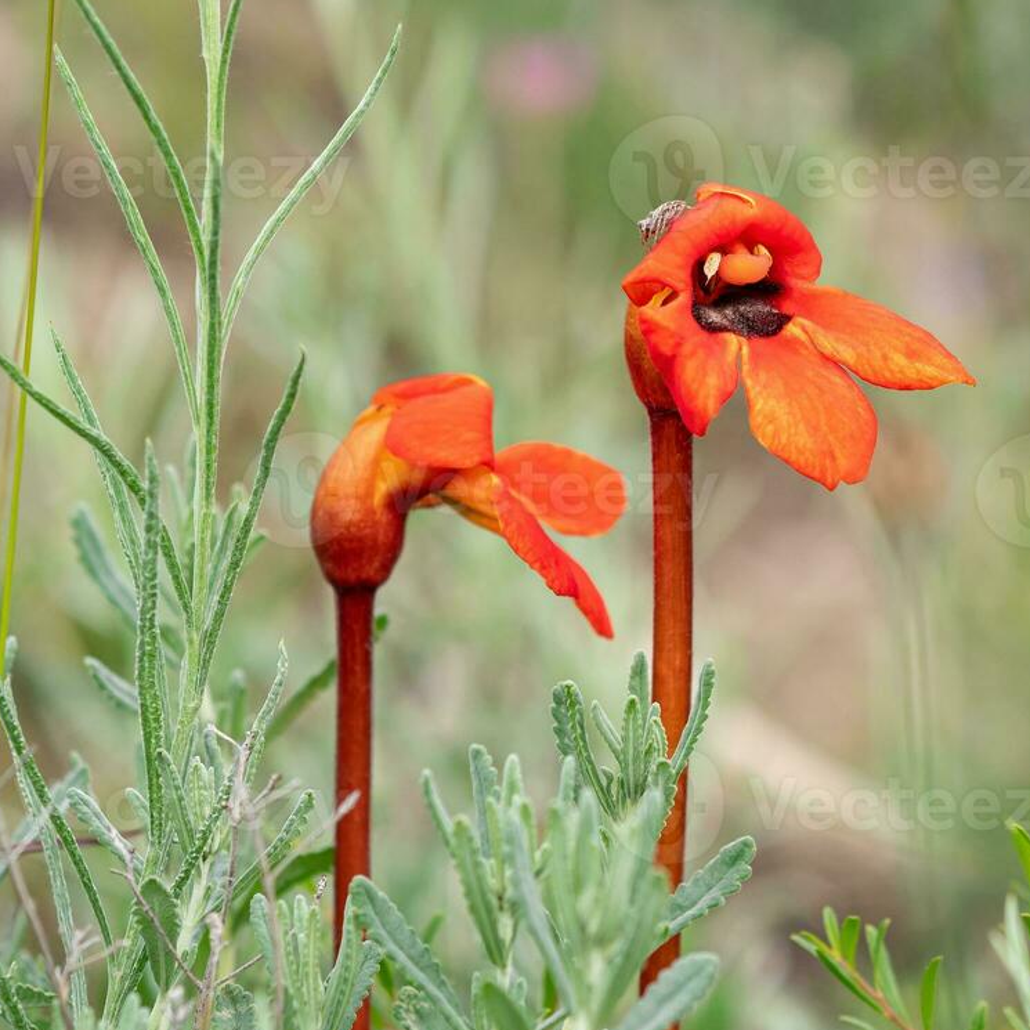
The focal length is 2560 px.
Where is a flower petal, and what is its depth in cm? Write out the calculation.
Location: (722, 235)
Edges: (622, 281), (803, 224)
Apparent size = sqrt((803 - 622)**2 + (281 - 224)**2) = 190 px
True size ~ 2.3 cm
Depth = focal length * true size / apparent size = 2560 * 2.3 / 190 = 31.0 cm
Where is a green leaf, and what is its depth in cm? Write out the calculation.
Location: (304, 184)
Edges: (226, 328), (401, 32)
Apparent size = sqrt((401 - 226)**2 + (328 - 32)**2) = 344 px
True size ~ 3.8 cm
Depth = focal length * true size / apparent size = 2560 * 3.8 / 344 = 28.3 cm
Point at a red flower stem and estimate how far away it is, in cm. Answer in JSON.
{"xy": [351, 831], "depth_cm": 31.1}
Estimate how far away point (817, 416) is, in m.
0.291
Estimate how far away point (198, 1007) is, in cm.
28.8
